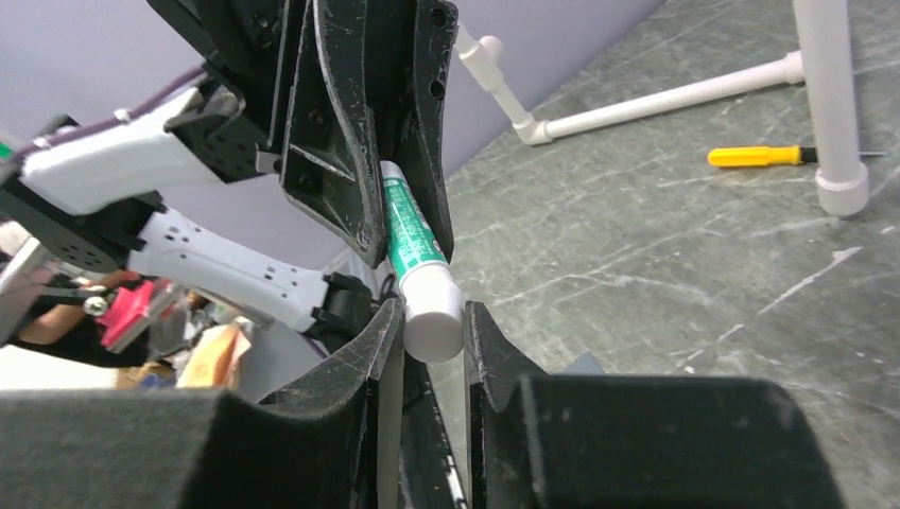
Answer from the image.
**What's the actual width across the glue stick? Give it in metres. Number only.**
0.019

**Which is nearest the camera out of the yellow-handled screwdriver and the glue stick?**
glue stick

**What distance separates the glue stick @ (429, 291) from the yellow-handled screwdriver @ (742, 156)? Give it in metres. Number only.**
0.474

